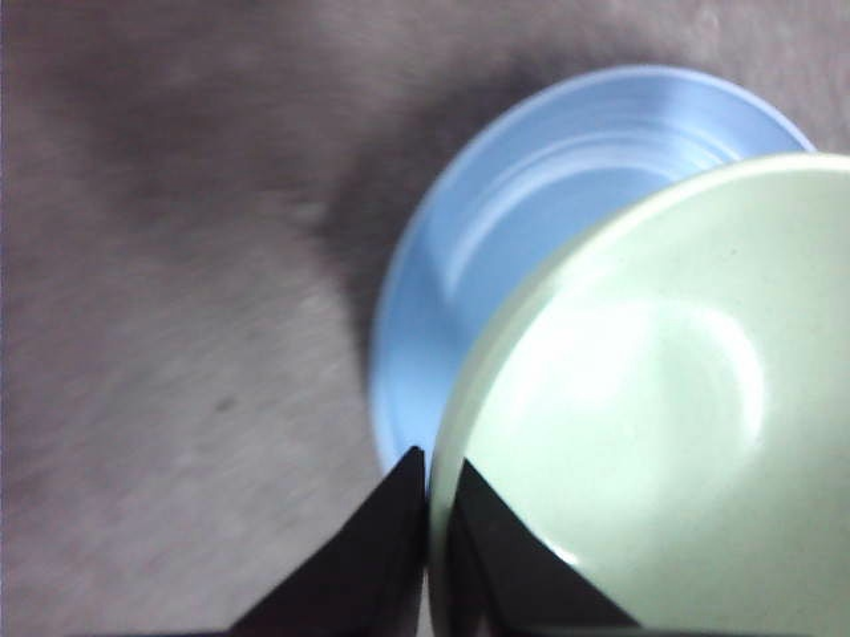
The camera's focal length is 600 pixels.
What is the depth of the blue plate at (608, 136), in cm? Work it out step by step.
Real size ≈ 16.4 cm
Edge pixels: (370, 364), (722, 79)
Size in pixels = sqrt((722 - 370)^2 + (364 - 79)^2) = 453 px
Depth = focal length * real size / size in pixels = 600 * 16.4 / 453 = 21.7 cm
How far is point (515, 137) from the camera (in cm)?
20.6
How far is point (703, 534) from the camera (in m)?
0.164
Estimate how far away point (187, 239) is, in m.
0.199
